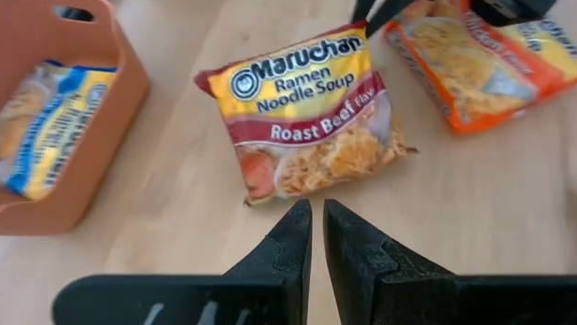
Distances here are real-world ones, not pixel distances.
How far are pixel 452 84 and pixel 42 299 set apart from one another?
362mm

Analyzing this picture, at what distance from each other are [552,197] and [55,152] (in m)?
0.381

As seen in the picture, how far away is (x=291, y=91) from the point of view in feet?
0.666

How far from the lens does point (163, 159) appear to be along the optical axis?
0.272m

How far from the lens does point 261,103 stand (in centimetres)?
20.5

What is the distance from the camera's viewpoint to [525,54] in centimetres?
22.6

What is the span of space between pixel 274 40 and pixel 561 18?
263mm

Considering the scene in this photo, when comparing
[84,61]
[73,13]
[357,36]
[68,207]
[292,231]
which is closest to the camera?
[292,231]

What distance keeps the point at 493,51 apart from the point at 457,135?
0.070 metres

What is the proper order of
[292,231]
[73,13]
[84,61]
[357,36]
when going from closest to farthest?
[292,231] → [357,36] → [73,13] → [84,61]

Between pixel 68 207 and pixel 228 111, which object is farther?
pixel 68 207

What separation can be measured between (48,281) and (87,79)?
0.569ft

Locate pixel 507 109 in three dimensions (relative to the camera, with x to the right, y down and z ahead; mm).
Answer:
(163, -39, 222)

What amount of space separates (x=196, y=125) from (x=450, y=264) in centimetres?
23.5

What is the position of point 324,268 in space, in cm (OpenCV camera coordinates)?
(2.6, 7.6, 21.6)

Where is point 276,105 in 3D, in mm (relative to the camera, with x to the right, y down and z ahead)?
(-8, -39, 205)

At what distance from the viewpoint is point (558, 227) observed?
204 mm

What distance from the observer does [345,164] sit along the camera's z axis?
20.6 cm

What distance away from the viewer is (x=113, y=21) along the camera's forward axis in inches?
9.38

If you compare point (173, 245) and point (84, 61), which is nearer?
point (173, 245)

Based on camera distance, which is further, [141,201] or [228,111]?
[141,201]

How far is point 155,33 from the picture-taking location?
1.112 ft

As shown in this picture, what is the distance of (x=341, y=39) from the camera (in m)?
0.203
